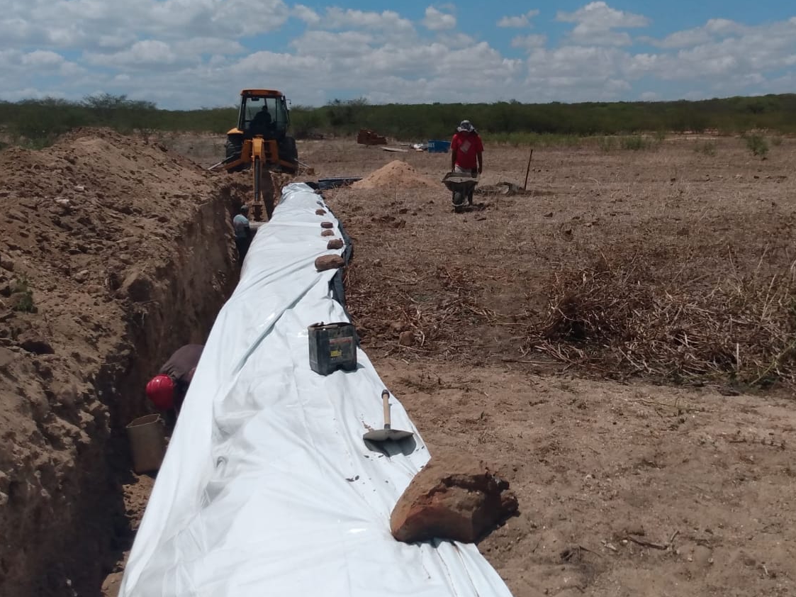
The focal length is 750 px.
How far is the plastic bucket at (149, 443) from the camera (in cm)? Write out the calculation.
Endpoints: (143, 416), (153, 473)
Physical span: about 31.5 cm
Apparent span = sqrt((153 - 143)^2 + (473 - 416)^2) = 58 px
Distance from the camera = focal length * physical span / apparent span = 750 * 31.5 / 58 = 407.3 cm
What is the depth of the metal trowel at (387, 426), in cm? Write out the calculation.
Endpoints: (387, 389), (387, 443)
Physical span: about 22.3 cm
Apparent span = 443 - 389 = 54 px
Distance from the camera = focal length * physical span / apparent span = 750 * 22.3 / 54 = 309.7 cm
